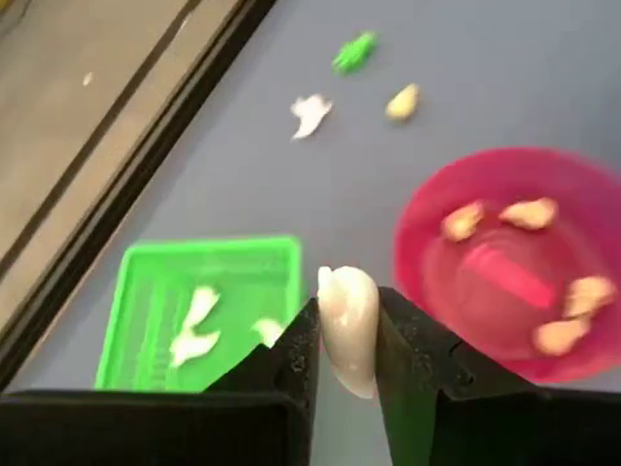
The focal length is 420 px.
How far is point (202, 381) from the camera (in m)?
0.271
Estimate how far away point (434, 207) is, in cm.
23.9
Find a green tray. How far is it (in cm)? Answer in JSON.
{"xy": [247, 269], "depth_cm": 26.0}
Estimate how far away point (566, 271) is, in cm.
22.8
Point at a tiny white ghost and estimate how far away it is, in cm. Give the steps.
Pixel: (311, 109)
Opposite edges: (311, 96), (312, 132)
Apparent span = √((312 - 311)² + (132 - 96)²) = 36 px
Actual span ≈ 2.8 cm
Distance = focal length · actual span / apparent span = 420 · 2.8 / 36 = 32.7 cm
